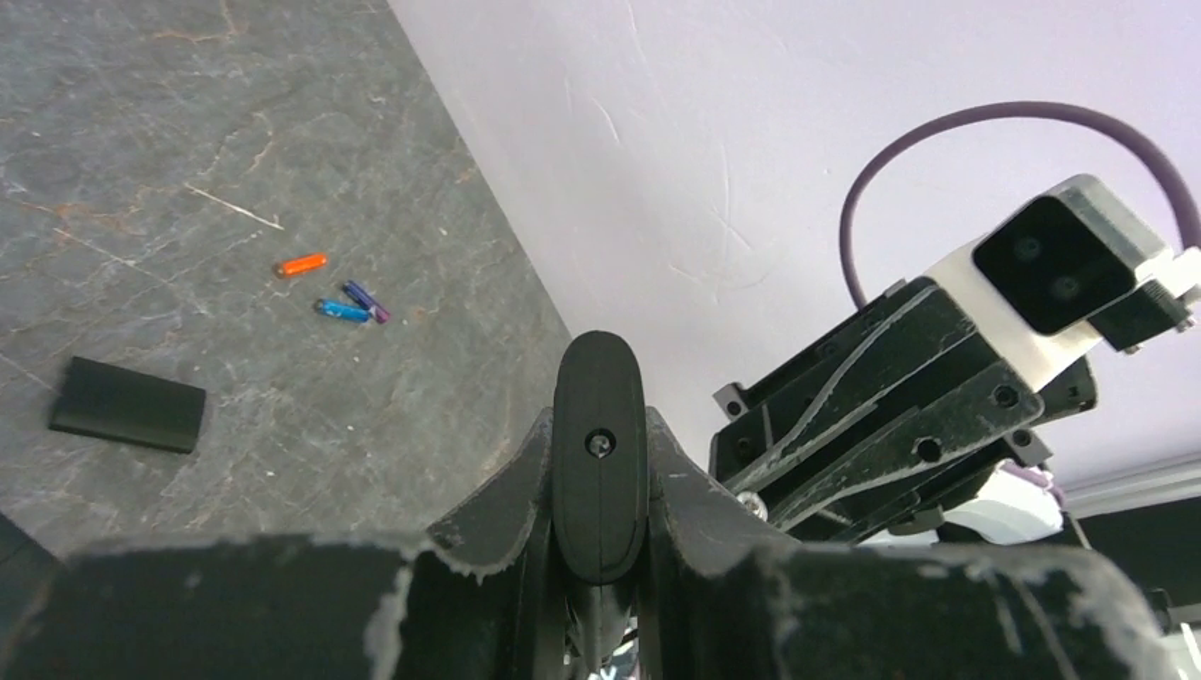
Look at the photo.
Looking through the camera, the flat black battery cover is about 0.314 m away.
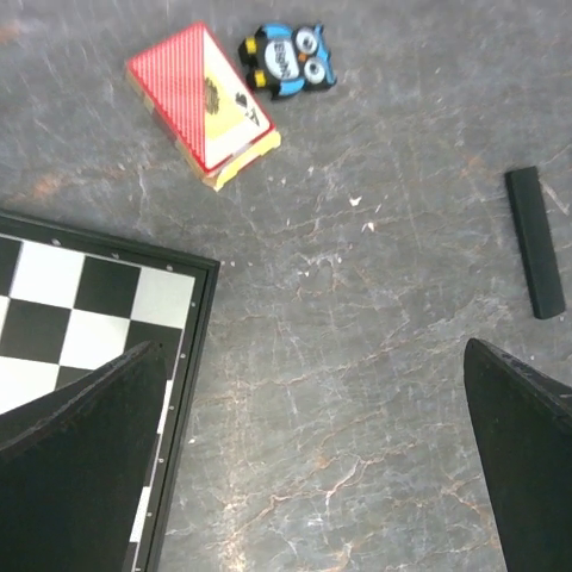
Looking through the camera, the red card box is about 0.358 m away.
